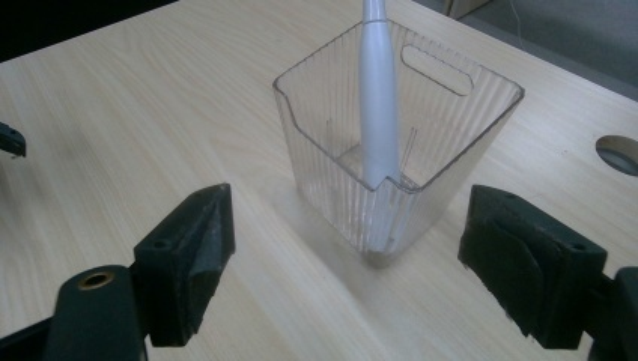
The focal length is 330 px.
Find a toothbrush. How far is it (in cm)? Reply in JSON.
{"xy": [378, 80], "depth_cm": 20.3}
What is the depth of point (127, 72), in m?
0.377
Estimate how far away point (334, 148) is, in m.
0.281
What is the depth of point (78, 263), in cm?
24.0
